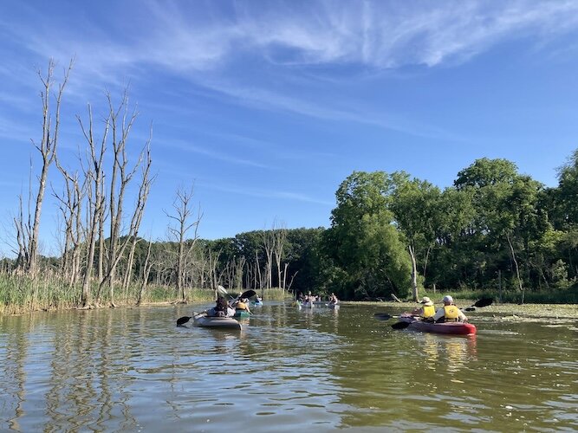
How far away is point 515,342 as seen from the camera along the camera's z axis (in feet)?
41.0

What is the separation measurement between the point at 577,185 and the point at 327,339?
31264 mm

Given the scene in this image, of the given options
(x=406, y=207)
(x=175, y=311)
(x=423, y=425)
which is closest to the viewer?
(x=423, y=425)

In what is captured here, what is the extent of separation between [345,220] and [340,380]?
134ft

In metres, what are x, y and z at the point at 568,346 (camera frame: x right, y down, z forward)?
(6.84, 3.19, 11.63)

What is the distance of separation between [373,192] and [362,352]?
38.1m

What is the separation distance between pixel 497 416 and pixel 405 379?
7.22 feet

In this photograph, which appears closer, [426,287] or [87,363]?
[87,363]

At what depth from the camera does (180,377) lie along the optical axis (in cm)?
775

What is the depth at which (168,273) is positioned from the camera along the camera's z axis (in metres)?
72.6

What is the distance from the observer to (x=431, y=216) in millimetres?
46062

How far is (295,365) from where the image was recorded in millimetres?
9102

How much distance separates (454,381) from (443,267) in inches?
1605

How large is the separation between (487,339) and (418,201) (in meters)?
33.6

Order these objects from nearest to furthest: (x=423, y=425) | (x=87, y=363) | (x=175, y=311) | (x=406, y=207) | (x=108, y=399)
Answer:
1. (x=423, y=425)
2. (x=108, y=399)
3. (x=87, y=363)
4. (x=175, y=311)
5. (x=406, y=207)

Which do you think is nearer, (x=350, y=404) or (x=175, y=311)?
(x=350, y=404)

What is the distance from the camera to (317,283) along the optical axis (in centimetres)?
5362

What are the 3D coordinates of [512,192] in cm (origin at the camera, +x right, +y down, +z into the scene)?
(1974, -210, 4203)

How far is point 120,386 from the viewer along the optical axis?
275 inches

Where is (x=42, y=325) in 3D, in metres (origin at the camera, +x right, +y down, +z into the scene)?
(-8.05, 3.56, 15.57)

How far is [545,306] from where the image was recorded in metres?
28.4

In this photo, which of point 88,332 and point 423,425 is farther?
point 88,332

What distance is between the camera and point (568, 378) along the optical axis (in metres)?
7.83
